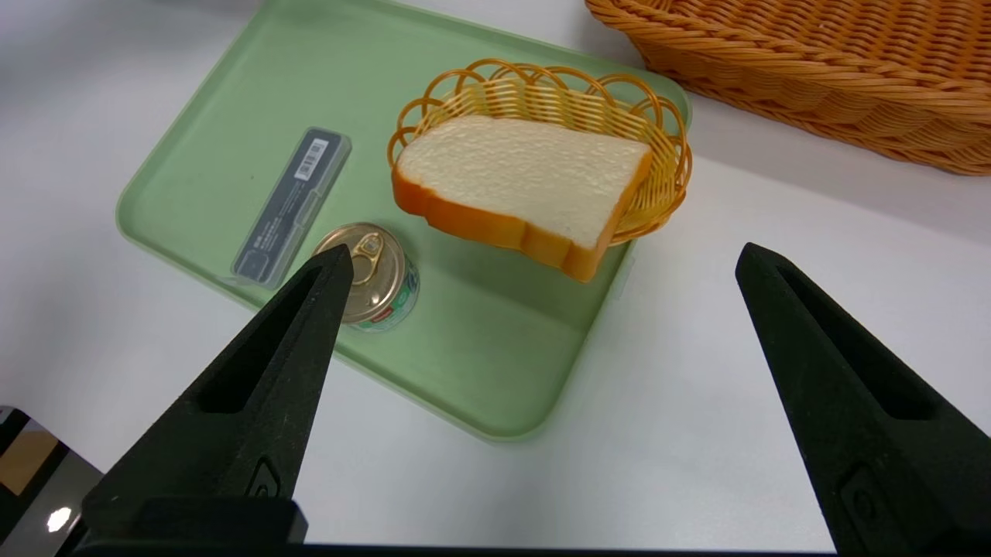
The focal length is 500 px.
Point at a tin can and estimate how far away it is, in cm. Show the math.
Pixel: (387, 277)
Endpoints: (350, 224), (392, 326)
Span in pixels = sqrt((392 - 350)^2 + (326 - 224)^2) = 110 px
Real span ≈ 7.0 cm
Distance from the camera = focal length * real span / span in pixels = 500 * 7.0 / 110 = 31.8 cm
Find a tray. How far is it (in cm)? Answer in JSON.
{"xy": [328, 63], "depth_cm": 41.8}
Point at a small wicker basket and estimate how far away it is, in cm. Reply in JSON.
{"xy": [524, 91], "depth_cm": 32.3}
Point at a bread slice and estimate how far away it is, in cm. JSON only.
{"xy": [521, 184], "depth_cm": 26.7}
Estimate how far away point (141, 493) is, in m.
0.06
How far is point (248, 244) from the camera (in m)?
0.36
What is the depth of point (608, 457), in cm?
28.4
